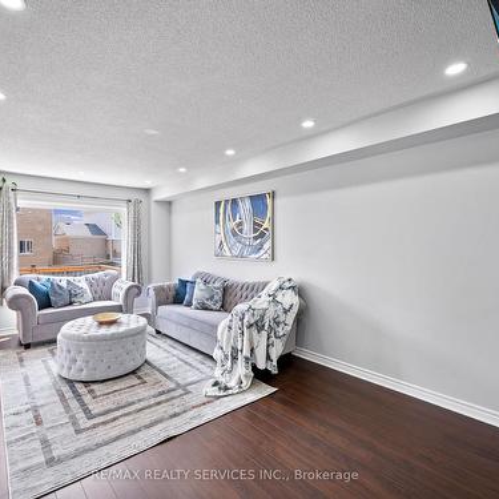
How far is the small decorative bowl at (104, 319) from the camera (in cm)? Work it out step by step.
Opposite edges: (93, 318), (119, 318)
Actual size ~ 29.0 cm
Size in the image = 119 - 93 = 26 px
Focal length ~ 310 px
Distance from the camera = focal length * actual size / size in the image = 310 * 29.0 / 26 = 345.8 cm
